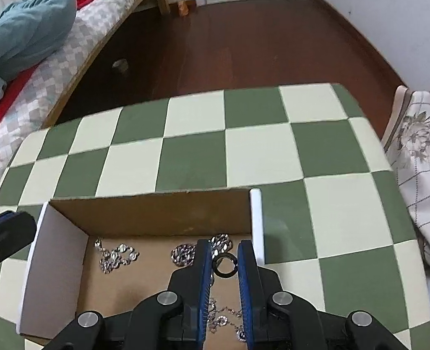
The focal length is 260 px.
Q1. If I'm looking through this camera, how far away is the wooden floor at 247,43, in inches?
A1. 51 inches.

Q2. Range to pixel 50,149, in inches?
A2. 14 inches.

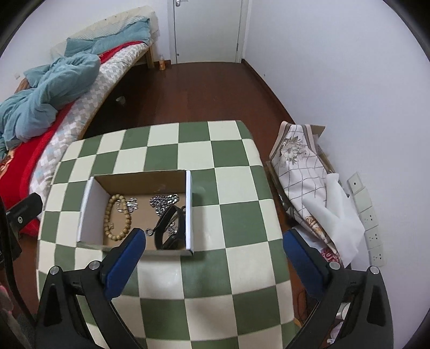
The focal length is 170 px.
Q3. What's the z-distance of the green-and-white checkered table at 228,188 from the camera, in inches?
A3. 13 inches.

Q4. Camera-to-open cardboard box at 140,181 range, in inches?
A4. 10 inches.

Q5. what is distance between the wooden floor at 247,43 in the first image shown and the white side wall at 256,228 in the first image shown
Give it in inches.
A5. 55 inches.

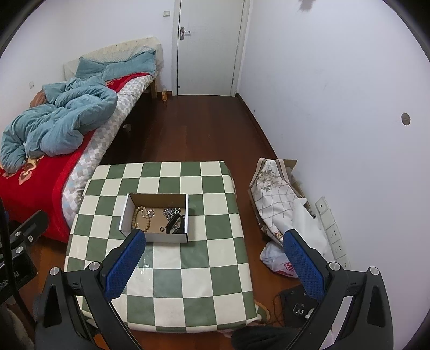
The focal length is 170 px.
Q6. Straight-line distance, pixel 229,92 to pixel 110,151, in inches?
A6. 73 inches.

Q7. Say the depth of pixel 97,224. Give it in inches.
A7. 17 inches.

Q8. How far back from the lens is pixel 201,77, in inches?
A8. 79 inches.

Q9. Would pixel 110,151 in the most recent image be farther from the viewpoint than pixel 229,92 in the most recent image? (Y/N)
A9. N.

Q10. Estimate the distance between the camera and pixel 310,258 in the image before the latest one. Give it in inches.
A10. 3 inches.

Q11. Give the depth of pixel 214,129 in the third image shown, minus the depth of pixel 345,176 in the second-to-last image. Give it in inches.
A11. 40 inches.

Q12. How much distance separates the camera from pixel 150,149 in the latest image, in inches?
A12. 53 inches.

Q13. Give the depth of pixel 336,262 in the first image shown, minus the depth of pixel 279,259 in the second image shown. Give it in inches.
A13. -2 inches.

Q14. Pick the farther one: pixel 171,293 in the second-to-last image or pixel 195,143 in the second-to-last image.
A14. Pixel 195,143 in the second-to-last image.

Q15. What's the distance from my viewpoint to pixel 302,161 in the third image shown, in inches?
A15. 37 inches.

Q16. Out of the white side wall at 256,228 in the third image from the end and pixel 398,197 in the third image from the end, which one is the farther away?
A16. Pixel 398,197 in the third image from the end.

